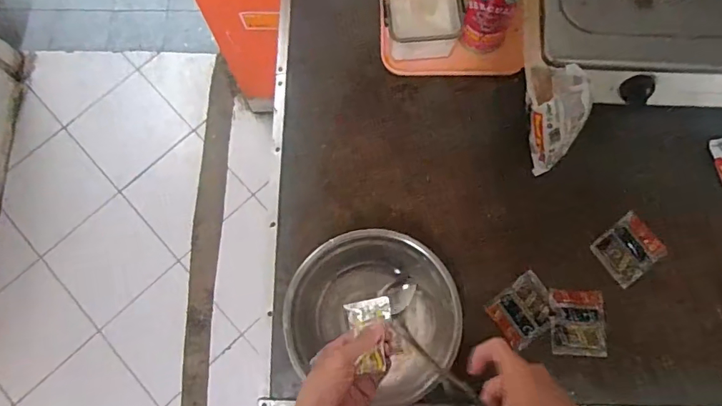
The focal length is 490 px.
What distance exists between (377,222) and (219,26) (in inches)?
29.94

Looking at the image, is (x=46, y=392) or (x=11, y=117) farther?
(x=11, y=117)

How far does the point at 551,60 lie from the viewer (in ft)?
2.059

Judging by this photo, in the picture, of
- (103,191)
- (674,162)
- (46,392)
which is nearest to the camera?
(674,162)

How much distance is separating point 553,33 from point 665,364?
1.529 feet

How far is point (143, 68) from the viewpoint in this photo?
1.679 m

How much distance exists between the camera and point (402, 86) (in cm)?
72.3

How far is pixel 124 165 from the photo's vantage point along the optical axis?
1608 millimetres

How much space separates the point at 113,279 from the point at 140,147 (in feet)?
1.453

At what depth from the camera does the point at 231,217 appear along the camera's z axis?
1.538 meters

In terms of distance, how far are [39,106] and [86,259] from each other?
0.592m

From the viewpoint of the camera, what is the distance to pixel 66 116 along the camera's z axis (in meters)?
1.645

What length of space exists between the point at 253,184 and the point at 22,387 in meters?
0.884

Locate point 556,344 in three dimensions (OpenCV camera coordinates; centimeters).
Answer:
(26.1, 18.8, 64.7)

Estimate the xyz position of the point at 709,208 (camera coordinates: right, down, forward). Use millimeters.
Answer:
(492, 8, 685)

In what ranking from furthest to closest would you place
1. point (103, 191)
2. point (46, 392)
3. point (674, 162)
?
1. point (103, 191)
2. point (46, 392)
3. point (674, 162)

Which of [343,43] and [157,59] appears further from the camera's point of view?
[157,59]

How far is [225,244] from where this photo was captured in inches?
59.64

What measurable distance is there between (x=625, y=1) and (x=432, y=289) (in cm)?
45.7

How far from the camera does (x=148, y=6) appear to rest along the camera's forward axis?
1776 millimetres

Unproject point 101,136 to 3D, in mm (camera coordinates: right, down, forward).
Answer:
(-870, -222, 1629)

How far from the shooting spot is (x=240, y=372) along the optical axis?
145.8 centimetres

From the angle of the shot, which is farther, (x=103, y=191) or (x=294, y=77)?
(x=103, y=191)
